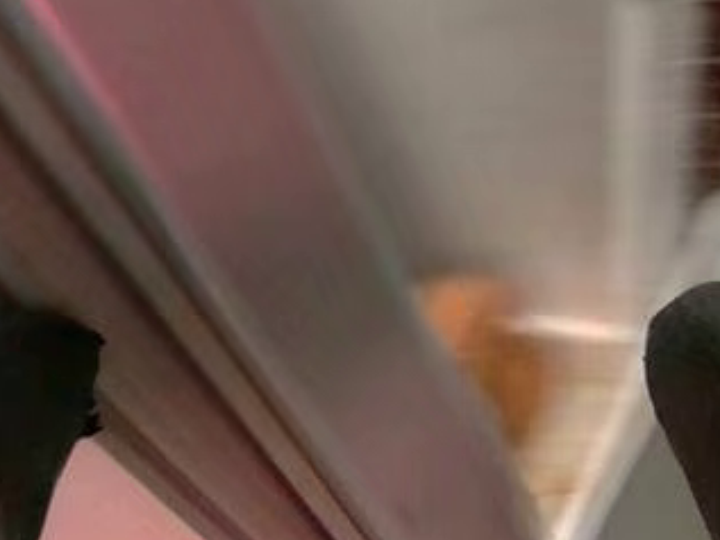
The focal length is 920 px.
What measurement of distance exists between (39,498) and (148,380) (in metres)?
0.019

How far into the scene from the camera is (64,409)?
8.9cm

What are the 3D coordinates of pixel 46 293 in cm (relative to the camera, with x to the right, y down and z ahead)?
(-3.2, 0.2, 9.1)

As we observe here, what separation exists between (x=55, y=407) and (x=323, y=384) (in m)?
0.037

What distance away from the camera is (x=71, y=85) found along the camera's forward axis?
3.10 inches

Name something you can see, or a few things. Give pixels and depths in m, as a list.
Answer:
- edge strip (266, 350): 0.105 m

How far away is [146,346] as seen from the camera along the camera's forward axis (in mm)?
98

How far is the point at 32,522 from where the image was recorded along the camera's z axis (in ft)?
0.279

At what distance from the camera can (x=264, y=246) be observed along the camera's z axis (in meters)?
0.102

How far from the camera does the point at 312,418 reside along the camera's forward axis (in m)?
0.114

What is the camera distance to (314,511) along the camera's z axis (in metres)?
0.124

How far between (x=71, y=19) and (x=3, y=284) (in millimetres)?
28

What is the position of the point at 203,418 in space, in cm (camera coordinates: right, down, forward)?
(-1.8, 1.7, 10.7)

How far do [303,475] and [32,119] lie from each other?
0.060 metres

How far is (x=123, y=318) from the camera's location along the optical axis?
9.6 centimetres
